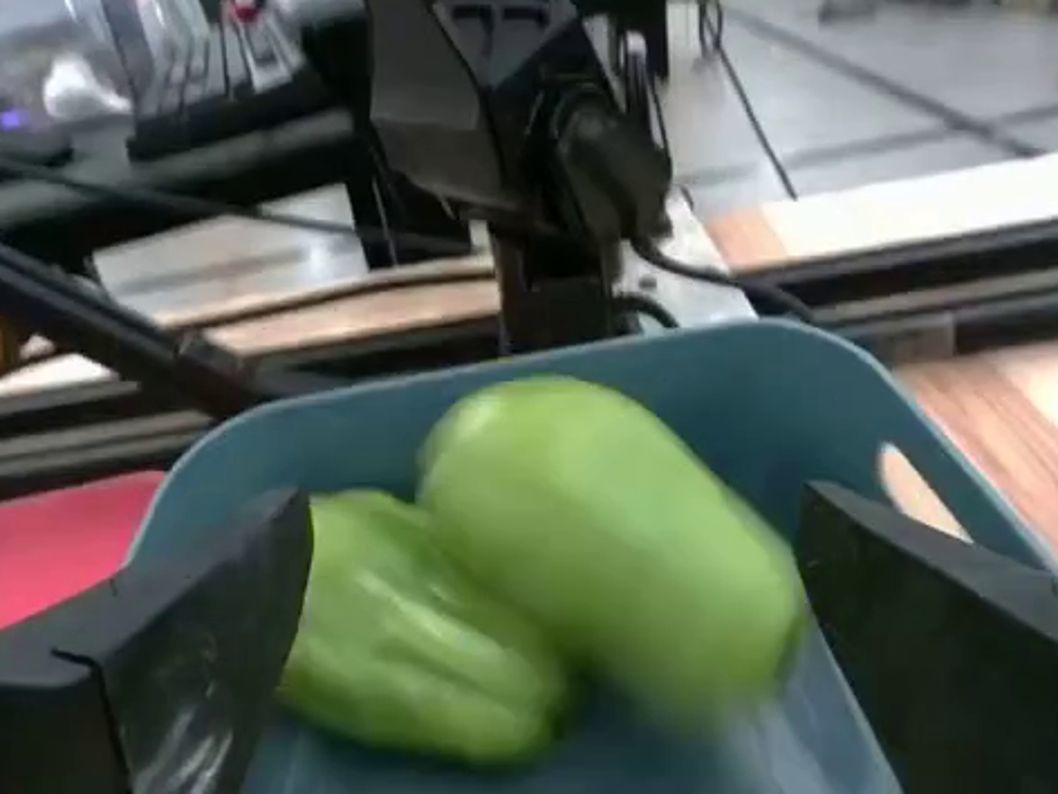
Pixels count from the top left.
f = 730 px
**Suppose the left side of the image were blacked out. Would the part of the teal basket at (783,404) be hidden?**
No

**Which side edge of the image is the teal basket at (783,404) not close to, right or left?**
Left

